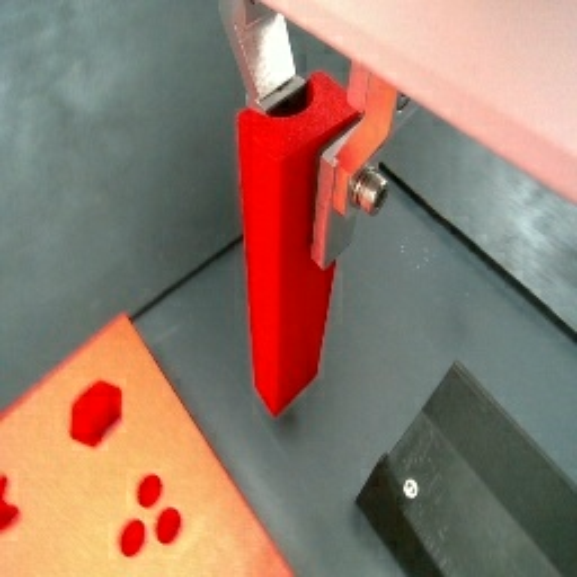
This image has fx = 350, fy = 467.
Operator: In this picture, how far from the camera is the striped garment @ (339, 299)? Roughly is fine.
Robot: I don't see a striped garment.
Operator: Estimate depth: the board @ (91, 463). Roughly is fine.
Robot: 0.22 m
Operator: Between the spot at pixel (406, 557) and the spot at pixel (165, 172), which is further from where the shot was taken?
Robot: The spot at pixel (165, 172)
Operator: At which pixel can you see any fixture, and how far away, in m?
Robot: (463, 485), 0.25 m
Operator: Which lies at the greater depth: the spot at pixel (152, 161) or the spot at pixel (161, 393)?
Robot: The spot at pixel (152, 161)
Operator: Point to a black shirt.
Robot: I can't find the black shirt in this picture.
